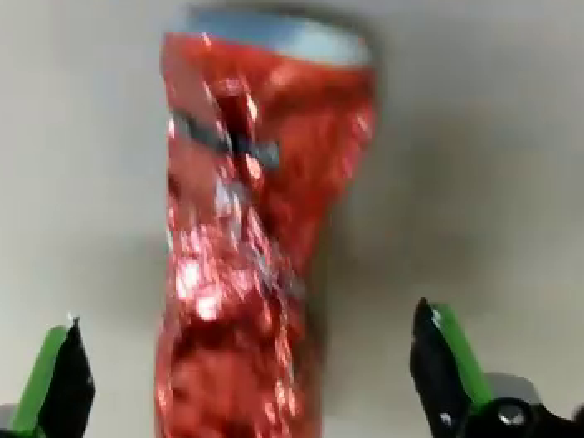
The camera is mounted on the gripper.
What's the distance from my viewpoint to the spot at pixel (32, 236)?
Its depth is about 0.202 m.
Is the spot at pixel (321, 19) farther from the camera than the spot at pixel (25, 223), or is it the other way around?
That's the spot at pixel (25, 223).
What's the spatial distance between the spot at pixel (369, 214) and the spot at pixel (455, 412)?
approx 0.074 m
What distance is the spot at pixel (25, 294) from the camera at?
Around 0.210 m.
Is the spot at pixel (455, 412) in excess of 0.07 m from the lens?
Yep
